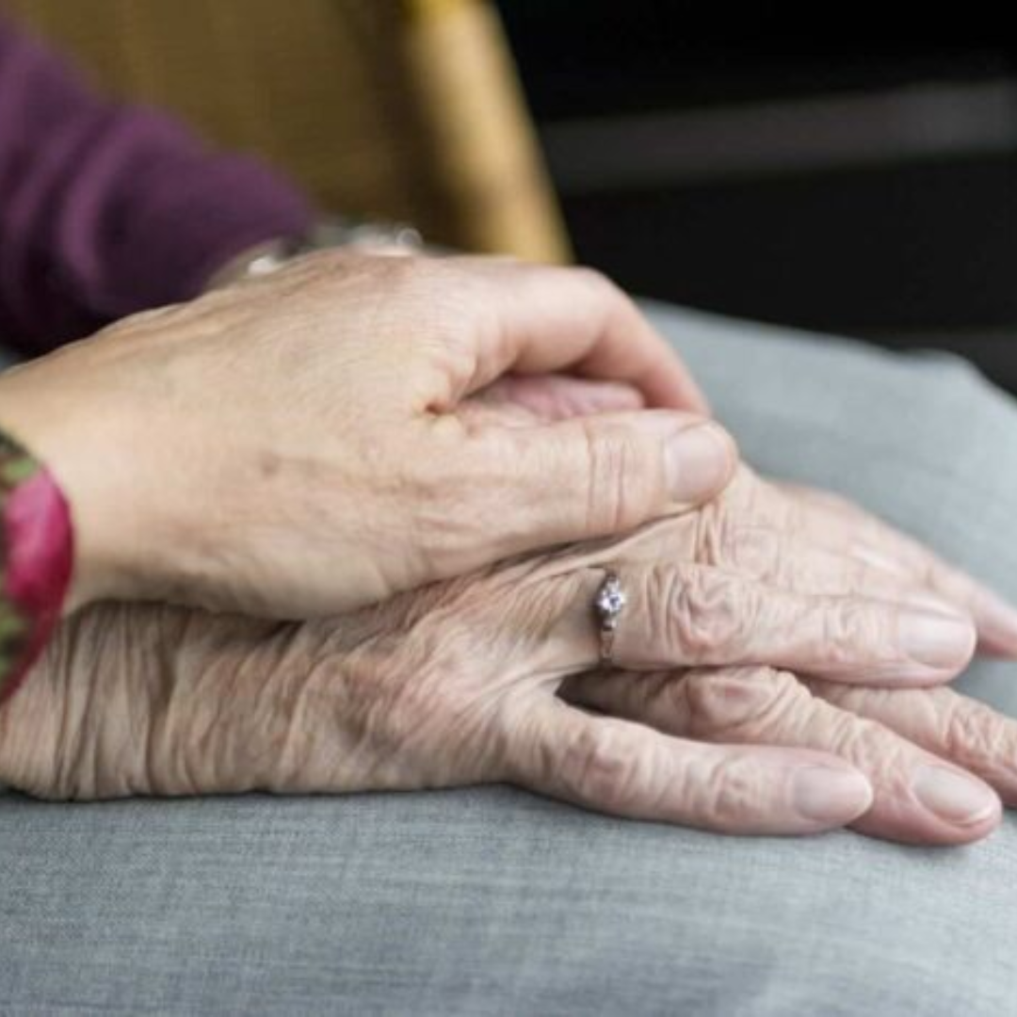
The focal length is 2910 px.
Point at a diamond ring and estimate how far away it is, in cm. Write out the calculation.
Pixel: (608, 614)
Endpoints: (605, 666), (611, 572)
Size in pixels = √((611 - 605)² + (666 - 572)²) = 94 px
Physical size ≈ 1.8 cm
Depth = focal length × physical size / size in pixels = 2910 × 1.8 / 94 = 55.7 cm
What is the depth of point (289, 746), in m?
0.55
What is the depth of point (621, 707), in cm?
55.8
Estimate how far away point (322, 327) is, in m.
0.56
